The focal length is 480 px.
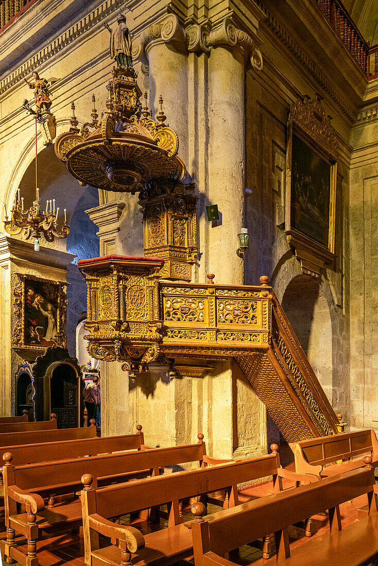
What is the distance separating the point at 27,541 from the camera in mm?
4023

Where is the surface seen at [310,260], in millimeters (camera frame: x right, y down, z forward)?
(2492, -469, 9773)

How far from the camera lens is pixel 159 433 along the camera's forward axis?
6395mm

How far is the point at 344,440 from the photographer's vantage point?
19.5 feet

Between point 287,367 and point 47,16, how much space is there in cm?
785

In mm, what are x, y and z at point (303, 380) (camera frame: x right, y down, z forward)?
(1514, 1290, 6312)

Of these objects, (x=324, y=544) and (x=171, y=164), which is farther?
(x=171, y=164)

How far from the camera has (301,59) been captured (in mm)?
9523

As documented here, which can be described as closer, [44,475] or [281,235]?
[44,475]

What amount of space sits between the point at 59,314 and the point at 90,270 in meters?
5.85

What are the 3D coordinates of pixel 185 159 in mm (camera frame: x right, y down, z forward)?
(-55, -1762, 6824)

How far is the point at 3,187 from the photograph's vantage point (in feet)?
34.6

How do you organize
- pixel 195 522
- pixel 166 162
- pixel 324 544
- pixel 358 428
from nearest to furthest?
1. pixel 195 522
2. pixel 324 544
3. pixel 166 162
4. pixel 358 428

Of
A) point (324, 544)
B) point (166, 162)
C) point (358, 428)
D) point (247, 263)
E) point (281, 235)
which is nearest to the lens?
point (324, 544)

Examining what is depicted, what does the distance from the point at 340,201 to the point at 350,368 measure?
4.00 metres

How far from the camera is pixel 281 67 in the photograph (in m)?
9.02

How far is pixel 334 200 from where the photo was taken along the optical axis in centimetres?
1074

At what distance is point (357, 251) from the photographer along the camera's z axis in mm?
11750

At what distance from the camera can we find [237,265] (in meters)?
6.69

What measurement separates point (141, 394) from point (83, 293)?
7.70m

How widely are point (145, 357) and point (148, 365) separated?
103cm

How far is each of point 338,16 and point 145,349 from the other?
9.47m

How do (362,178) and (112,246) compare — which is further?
(362,178)
